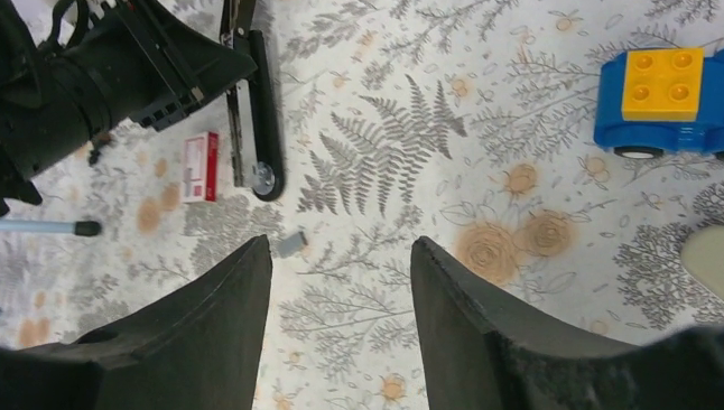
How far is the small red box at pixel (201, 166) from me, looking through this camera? 460mm.
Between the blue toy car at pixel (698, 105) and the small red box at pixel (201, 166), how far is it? 388mm.
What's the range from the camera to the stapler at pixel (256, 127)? 415mm.
